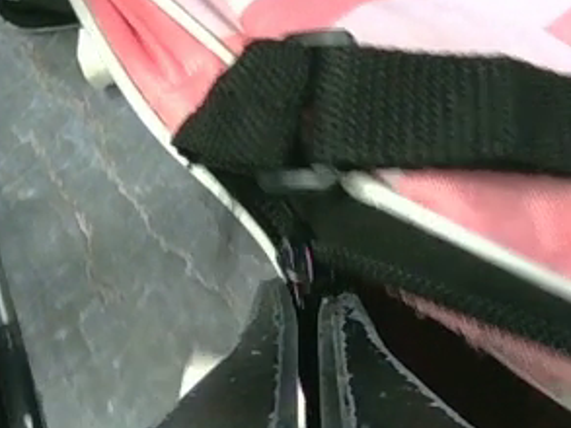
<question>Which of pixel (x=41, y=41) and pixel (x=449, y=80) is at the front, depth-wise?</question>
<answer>pixel (x=449, y=80)</answer>
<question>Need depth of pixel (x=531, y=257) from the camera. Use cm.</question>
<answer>12.1</answer>
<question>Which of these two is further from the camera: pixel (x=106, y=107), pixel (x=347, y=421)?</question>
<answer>pixel (x=106, y=107)</answer>
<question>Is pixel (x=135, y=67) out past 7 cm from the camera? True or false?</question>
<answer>True</answer>
